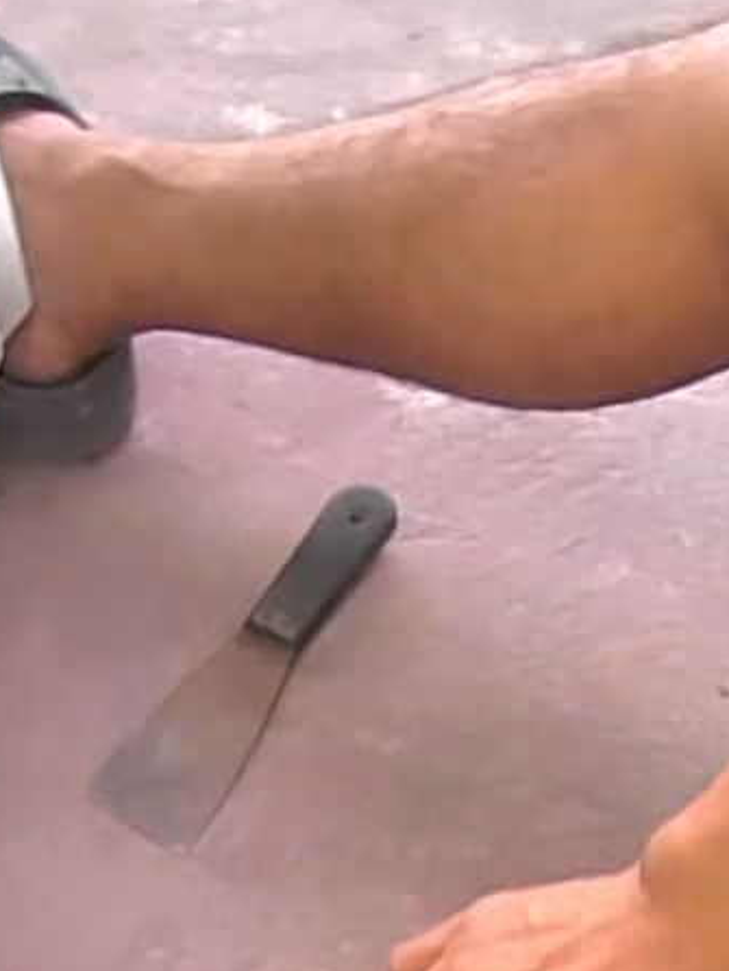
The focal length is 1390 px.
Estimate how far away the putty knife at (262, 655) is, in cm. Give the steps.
Edge pixels: (384, 490), (129, 829)
True size across the view ≈ 18.3 cm
Size in the image = √((384 − 129)² + (829 − 490)²) = 424 px
Depth = focal length × true size ÷ size in the image = 1390 × 18.3 ÷ 424 = 60.0 cm
